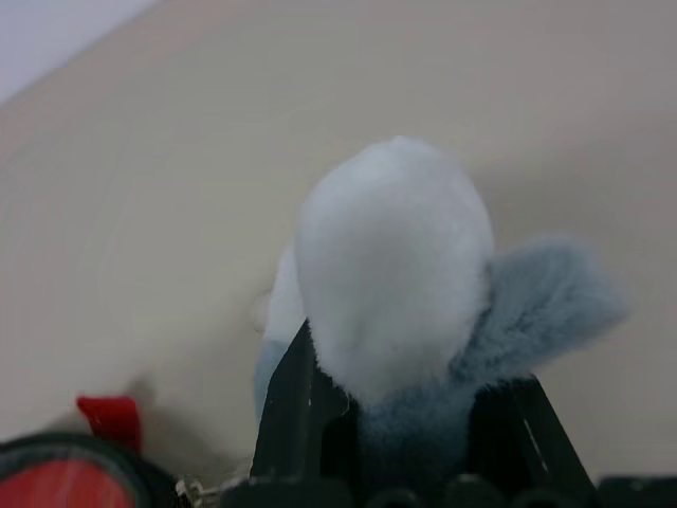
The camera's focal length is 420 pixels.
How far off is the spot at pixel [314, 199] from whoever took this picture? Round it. 7 cm
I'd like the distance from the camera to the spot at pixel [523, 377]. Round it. 6 cm
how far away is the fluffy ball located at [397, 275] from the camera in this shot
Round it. 6 cm
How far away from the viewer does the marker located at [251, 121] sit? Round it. marker not visible
